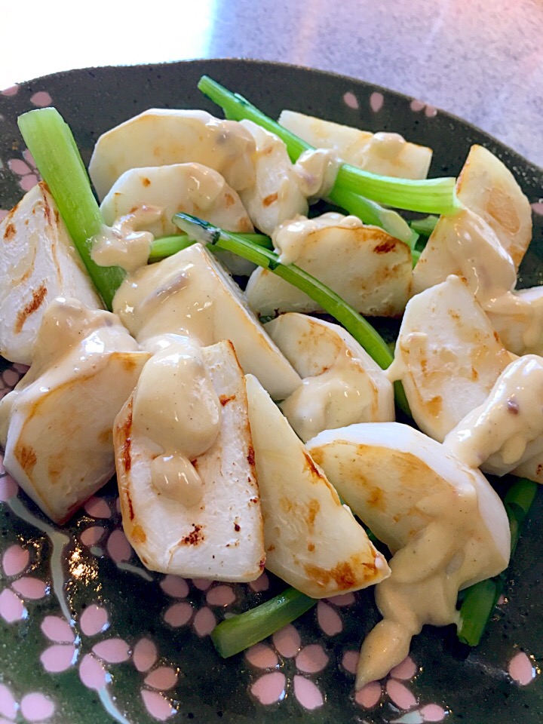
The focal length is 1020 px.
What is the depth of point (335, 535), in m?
0.23
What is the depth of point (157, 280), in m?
0.25
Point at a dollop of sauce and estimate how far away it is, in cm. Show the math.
Position in the image: (176, 417)
Edge pixels: (172, 335), (179, 501)
Size in pixels = √((179 − 172)² + (501 − 335)²) = 166 px
Real size ≈ 3.6 cm
Distance = focal length × real size / size in pixels = 1020 × 3.6 / 166 = 22.1 cm
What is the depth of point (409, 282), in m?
0.29
